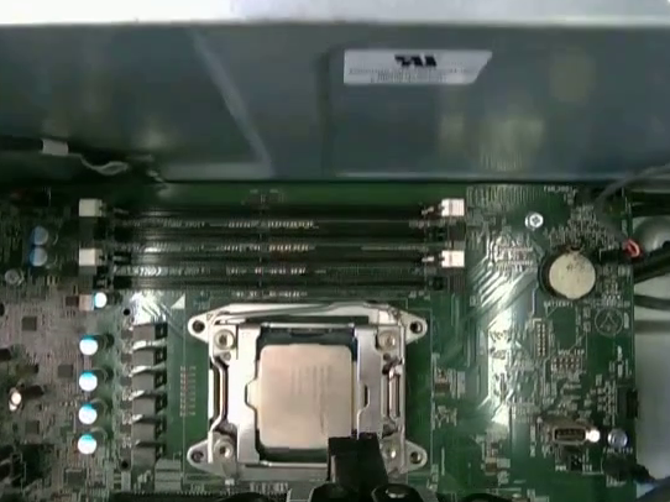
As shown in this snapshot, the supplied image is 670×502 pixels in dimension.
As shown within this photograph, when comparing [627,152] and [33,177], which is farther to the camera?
[33,177]

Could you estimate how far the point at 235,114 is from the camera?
13.7cm

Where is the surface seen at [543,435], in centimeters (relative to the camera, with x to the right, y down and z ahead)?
(9.0, 8.0, 21.0)

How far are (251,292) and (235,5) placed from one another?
0.155 metres

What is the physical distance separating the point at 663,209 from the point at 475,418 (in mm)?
133

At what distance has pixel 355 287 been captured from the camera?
0.693 feet

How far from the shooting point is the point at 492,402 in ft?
0.692

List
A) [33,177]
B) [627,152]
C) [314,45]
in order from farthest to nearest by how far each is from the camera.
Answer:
[33,177] > [627,152] > [314,45]

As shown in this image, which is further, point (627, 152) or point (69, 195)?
point (69, 195)

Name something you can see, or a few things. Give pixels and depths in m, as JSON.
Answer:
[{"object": "cpu cover", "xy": [305, 331], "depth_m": 0.207}, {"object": "coin battery", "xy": [570, 273], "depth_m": 0.209}]

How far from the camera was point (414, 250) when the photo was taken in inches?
8.32

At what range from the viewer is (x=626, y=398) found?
0.681 feet

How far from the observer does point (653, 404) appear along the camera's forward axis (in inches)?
8.90

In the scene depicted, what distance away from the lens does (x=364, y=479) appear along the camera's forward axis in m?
0.124

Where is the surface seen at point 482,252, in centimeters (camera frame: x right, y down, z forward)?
(6.4, 0.1, 21.5)

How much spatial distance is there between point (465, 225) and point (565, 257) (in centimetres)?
4.4

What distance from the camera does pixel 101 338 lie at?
20.8cm

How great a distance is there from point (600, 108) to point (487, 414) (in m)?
0.134
